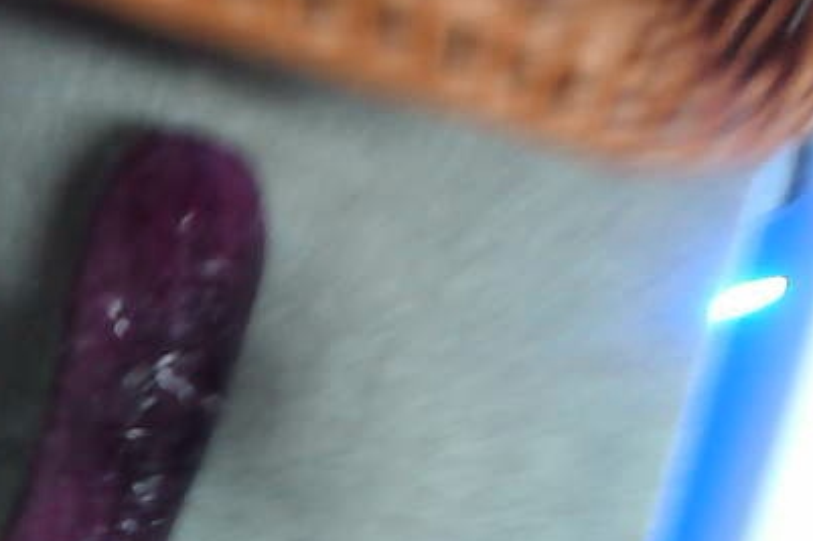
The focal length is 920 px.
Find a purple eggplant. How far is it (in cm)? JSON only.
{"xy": [126, 509], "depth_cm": 17.6}
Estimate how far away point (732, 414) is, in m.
0.236
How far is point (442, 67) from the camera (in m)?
0.166
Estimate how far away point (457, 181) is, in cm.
21.9
